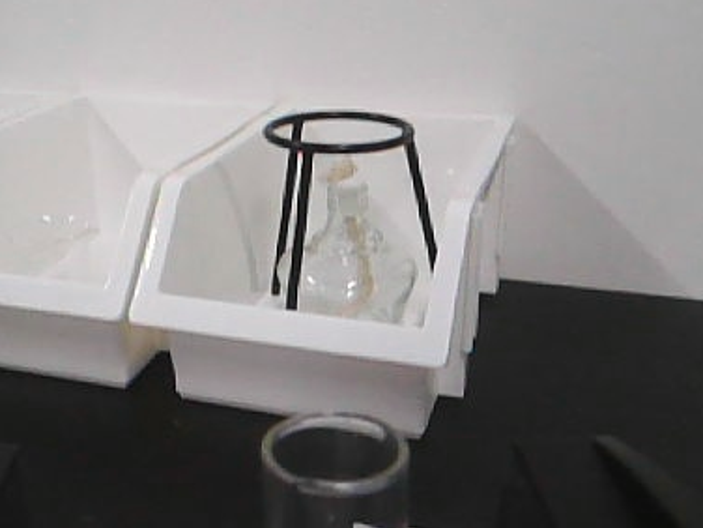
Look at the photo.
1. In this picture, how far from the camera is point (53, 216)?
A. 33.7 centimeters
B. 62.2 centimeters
B
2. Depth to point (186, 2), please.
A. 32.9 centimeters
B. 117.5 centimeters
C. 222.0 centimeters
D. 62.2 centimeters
D
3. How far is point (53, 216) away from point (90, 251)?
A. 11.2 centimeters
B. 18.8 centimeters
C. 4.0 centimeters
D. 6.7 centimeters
C
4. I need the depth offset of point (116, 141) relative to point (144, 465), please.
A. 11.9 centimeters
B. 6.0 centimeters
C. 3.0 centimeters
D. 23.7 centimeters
D
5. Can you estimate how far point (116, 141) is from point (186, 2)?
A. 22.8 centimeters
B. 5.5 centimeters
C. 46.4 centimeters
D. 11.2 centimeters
D
